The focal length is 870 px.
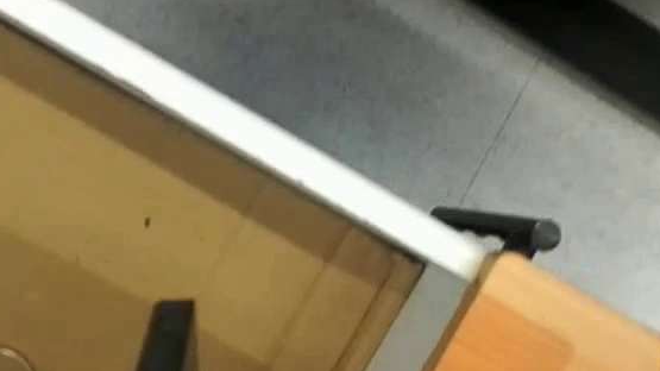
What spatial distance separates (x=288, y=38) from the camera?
850 mm

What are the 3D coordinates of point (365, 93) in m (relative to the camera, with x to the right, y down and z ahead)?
(0.034, -0.089, 0.856)

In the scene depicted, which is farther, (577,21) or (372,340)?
(577,21)

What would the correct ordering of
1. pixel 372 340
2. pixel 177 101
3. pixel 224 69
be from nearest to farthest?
1. pixel 177 101
2. pixel 372 340
3. pixel 224 69

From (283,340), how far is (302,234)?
0.151 ft

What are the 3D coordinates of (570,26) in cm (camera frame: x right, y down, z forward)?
(23.3, -15.4, 87.2)

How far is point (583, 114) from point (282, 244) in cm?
59.0

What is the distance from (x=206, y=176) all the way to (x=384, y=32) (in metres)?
0.527

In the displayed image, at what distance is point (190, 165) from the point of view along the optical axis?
36.6 cm

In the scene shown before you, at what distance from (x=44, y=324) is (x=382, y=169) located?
52.3 centimetres

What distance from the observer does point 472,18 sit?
873mm

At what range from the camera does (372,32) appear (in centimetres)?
86.1

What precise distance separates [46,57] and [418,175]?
53.7cm

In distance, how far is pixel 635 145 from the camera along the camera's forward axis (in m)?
0.888

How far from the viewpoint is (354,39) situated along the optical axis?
859 millimetres

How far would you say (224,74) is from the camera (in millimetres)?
840

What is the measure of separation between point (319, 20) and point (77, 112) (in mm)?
517

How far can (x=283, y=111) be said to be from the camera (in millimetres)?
845

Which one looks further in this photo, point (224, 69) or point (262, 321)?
point (224, 69)

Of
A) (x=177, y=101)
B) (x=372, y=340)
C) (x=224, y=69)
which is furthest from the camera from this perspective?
(x=224, y=69)

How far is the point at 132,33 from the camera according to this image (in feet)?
2.732

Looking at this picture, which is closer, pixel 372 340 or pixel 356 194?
pixel 356 194

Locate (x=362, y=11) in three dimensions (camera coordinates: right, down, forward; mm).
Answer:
(30, -169, 861)
